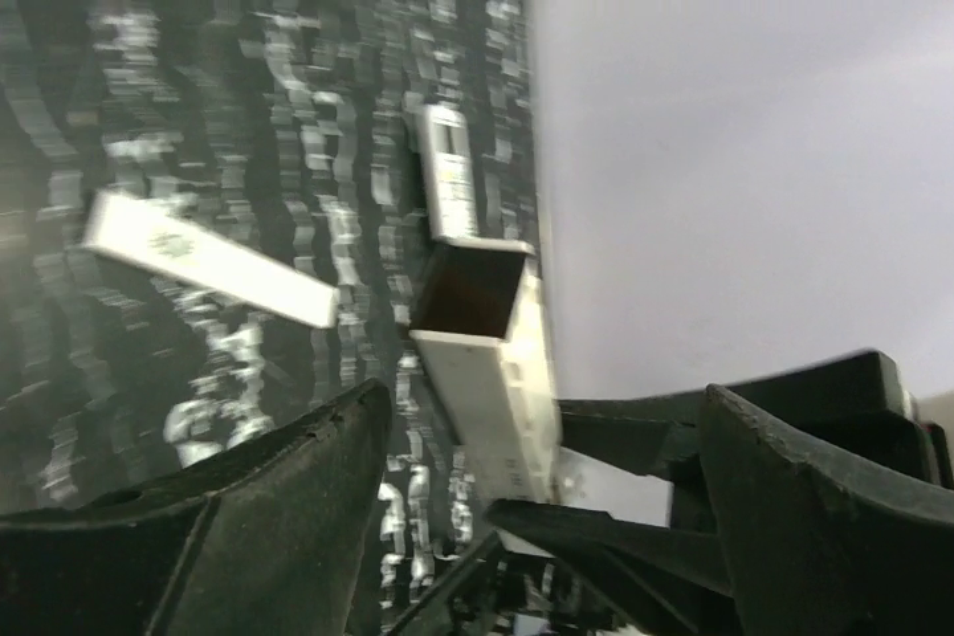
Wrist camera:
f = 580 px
<question>Checking: how far is the plain white bar @ (137, 235) from my camera right now? Tell me briefly.</question>
<answer>Somewhere near 27.1 cm.</answer>
<question>Width across the plain white bar @ (137, 235), please. Tell me briefly.</question>
<answer>3.0 cm</answer>
<question>How long is the plain white bar @ (137, 235), measured along its longest visible side? Tell me briefly.</question>
<answer>15.5 cm, roughly.</answer>
